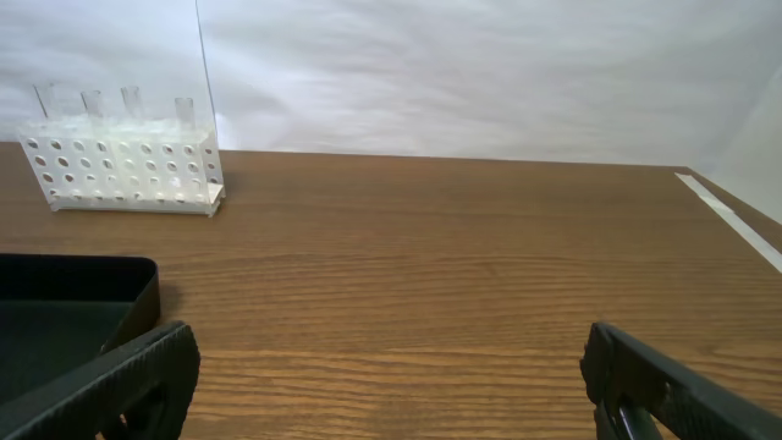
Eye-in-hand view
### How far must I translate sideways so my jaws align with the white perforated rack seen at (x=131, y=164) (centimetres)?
29.6 centimetres to the left

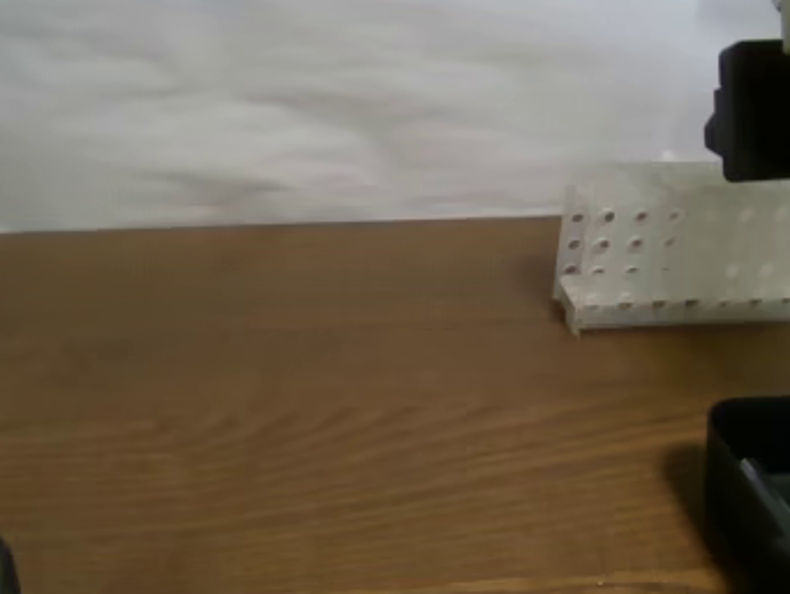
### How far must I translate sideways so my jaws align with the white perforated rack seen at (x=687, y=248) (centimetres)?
18.2 centimetres to the right

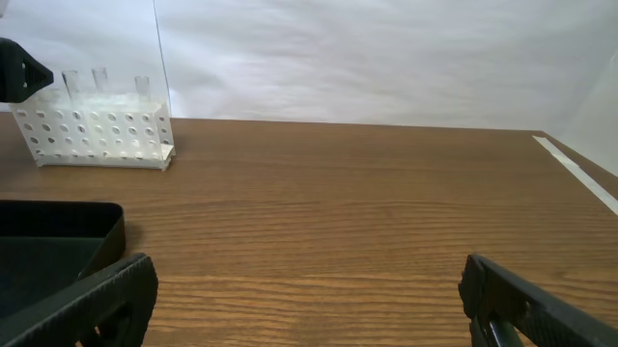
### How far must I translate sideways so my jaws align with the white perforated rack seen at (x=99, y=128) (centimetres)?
30.0 centimetres to the left

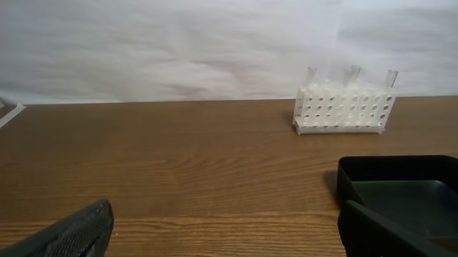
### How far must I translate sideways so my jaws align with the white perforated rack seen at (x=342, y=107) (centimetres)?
22.1 centimetres to the right

